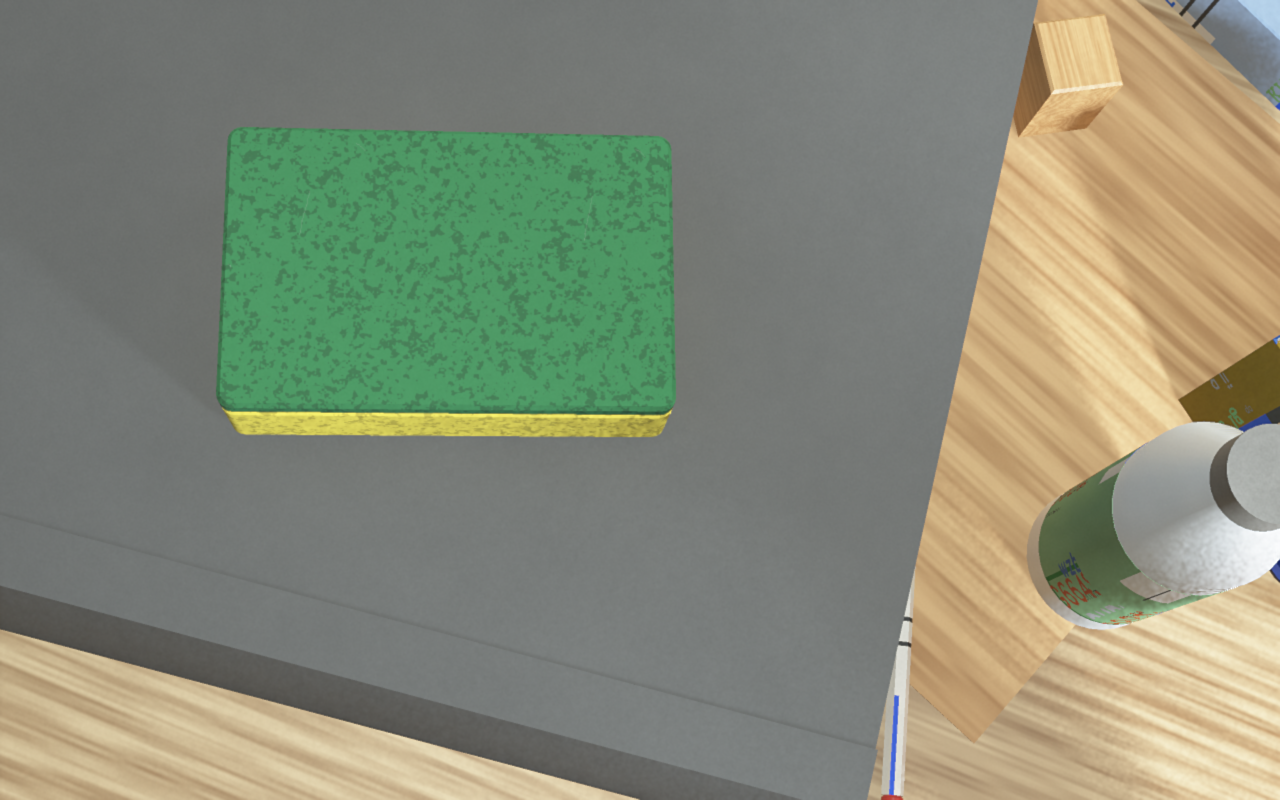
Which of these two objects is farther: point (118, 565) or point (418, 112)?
point (418, 112)

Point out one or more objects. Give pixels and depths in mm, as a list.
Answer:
- bottle [1161,526]: 554 mm
- block [1066,76]: 671 mm

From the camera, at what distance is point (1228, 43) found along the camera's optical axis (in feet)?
2.363

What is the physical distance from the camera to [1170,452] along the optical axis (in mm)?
559

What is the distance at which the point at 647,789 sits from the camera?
0.560 meters

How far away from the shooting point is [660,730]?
17.02 inches

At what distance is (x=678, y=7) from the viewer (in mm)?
480

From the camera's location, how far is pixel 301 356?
0.416 meters

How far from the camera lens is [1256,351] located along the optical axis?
62.1cm

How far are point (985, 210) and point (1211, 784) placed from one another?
29.1cm

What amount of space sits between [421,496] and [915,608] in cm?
27.6

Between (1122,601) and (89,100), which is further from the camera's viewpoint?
(1122,601)

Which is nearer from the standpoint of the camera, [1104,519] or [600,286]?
[600,286]

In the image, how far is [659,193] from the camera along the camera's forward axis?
1.424 feet

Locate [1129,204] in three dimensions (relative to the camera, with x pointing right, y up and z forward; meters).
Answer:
(0.195, 0.078, 0.710)

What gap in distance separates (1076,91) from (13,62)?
1.279 ft

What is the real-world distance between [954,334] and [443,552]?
143 millimetres

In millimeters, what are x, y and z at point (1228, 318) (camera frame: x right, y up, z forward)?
(231, 32, 701)
